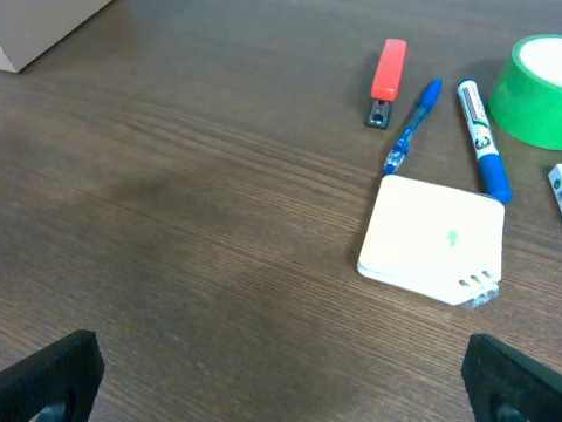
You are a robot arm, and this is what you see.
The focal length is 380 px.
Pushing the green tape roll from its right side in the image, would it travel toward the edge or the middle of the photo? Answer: The middle
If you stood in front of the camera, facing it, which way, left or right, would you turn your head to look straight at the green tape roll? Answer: Left
